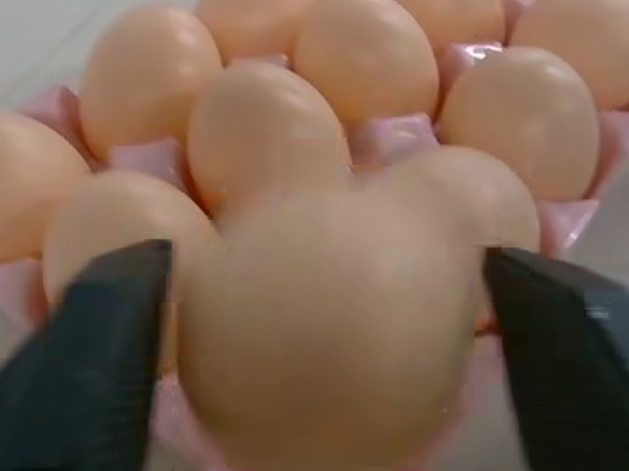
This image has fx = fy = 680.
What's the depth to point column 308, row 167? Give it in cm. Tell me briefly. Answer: The estimated depth of point column 308, row 167 from the camera is 12.9 cm.
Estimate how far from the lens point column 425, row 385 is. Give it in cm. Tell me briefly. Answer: Point column 425, row 385 lies at roughly 8.8 cm from the camera.
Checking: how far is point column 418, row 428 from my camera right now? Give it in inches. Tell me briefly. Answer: The z-distance from the camera to point column 418, row 428 is 3.6 in.
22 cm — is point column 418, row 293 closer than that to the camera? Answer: yes
